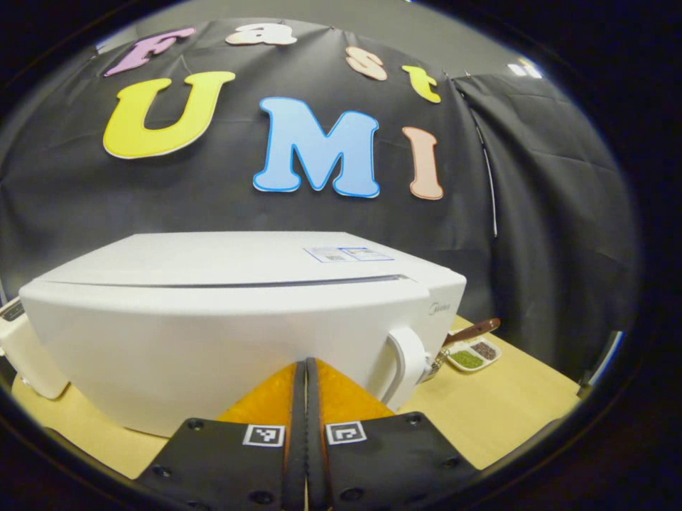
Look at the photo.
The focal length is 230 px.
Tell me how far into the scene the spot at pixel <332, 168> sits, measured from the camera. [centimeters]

56.0 centimeters

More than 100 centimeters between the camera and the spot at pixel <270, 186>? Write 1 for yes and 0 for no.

0

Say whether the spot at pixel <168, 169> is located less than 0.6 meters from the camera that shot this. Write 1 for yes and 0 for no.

1

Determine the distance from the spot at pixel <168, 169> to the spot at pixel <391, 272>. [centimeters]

52.3 centimeters

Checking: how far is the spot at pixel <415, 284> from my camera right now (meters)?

0.185 meters

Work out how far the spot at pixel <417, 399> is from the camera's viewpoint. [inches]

12.5 inches

